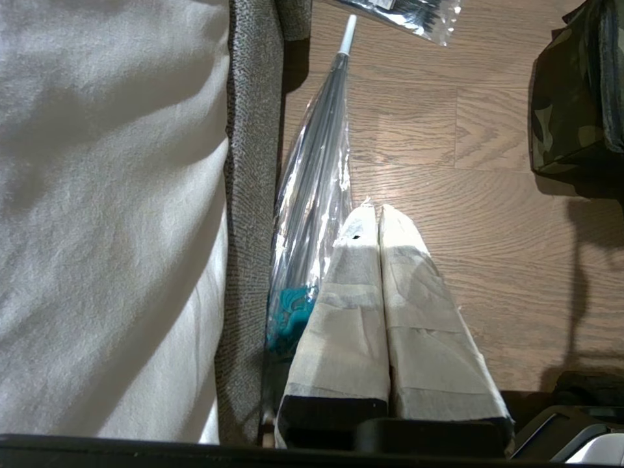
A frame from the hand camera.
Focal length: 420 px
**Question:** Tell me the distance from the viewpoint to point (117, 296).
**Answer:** ~17.3 cm

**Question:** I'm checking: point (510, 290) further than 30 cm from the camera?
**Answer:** Yes

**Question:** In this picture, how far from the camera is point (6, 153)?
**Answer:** ~12.0 cm

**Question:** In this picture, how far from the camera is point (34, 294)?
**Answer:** ~13.3 cm

